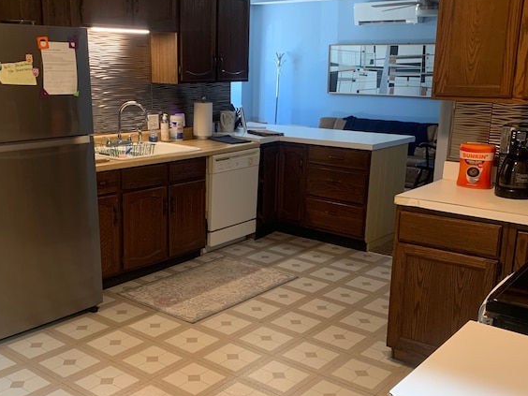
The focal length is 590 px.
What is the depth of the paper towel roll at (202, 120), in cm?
501.2
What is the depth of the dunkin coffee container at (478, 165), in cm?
302.5
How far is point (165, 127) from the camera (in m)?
4.812
